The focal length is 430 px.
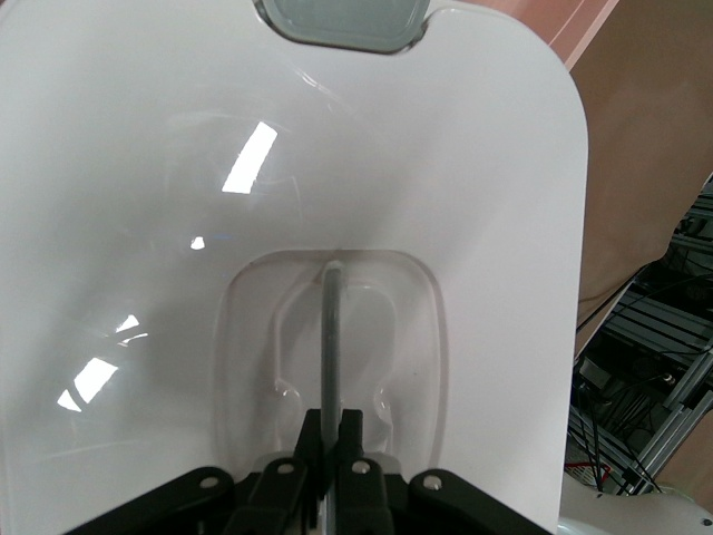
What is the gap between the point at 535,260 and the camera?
214mm

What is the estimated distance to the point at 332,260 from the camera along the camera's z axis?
200mm

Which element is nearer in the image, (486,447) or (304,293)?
(304,293)

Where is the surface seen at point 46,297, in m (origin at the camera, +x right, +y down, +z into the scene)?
(-0.123, 0.010, 0.168)

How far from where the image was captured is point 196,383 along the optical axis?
0.196 metres

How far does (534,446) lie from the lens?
0.236 metres

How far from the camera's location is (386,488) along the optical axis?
11.3 centimetres

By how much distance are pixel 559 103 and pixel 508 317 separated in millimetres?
104

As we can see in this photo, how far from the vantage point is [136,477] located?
0.608 feet

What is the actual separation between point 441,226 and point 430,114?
51mm

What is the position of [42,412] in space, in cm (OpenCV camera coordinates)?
(-12.9, 5.7, 17.4)

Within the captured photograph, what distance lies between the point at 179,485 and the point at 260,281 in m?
0.100

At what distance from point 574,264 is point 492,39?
0.372 ft

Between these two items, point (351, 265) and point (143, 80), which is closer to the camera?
point (143, 80)

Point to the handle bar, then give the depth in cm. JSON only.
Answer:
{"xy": [331, 336], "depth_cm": 17.3}

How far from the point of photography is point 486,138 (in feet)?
0.652

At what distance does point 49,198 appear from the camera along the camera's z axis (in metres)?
0.161

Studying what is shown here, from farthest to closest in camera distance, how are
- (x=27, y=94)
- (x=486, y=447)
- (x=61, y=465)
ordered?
1. (x=486, y=447)
2. (x=61, y=465)
3. (x=27, y=94)
